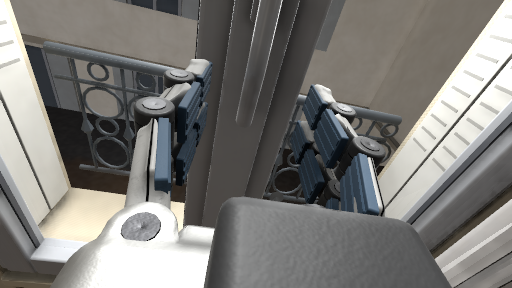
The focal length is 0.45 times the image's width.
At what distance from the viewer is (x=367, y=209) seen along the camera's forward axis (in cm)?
7.3

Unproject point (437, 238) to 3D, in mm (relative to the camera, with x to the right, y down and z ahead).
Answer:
(336, 175, 438)

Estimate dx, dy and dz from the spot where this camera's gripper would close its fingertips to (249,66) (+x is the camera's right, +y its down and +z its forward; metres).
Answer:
(-0.005, -0.046, 0.039)

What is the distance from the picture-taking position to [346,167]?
106mm

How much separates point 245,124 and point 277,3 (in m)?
0.104

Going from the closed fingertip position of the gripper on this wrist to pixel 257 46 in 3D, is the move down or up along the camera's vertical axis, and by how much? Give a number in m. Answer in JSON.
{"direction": "up", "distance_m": 0.058}

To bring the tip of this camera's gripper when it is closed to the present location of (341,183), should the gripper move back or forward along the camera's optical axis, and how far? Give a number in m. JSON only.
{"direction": "back", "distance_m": 0.045}

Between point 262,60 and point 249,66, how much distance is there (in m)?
0.012

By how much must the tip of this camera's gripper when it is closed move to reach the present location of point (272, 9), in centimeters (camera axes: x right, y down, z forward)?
(1.2, -7.9, 1.8)

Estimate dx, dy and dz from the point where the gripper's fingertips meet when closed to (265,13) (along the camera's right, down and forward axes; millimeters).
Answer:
(7, -77, 19)

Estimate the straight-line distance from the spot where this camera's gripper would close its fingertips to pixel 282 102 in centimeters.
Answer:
13.4

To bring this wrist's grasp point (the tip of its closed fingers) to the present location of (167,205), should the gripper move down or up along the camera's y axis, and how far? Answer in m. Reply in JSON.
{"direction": "down", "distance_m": 0.033}

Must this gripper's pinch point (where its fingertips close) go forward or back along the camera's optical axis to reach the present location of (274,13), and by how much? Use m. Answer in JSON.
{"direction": "forward", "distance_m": 0.020}

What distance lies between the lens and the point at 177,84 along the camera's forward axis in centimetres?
11.3

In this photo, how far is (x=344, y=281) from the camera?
27 mm

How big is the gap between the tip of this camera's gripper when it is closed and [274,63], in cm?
11.1

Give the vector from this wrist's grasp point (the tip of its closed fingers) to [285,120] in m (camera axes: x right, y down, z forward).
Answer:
(0.036, -0.013, 0.140)

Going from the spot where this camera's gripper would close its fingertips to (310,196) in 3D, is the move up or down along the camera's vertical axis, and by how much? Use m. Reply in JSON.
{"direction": "down", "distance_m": 0.044}

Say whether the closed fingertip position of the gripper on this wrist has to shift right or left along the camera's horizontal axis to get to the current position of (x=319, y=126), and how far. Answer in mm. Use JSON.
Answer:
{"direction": "right", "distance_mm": 35}
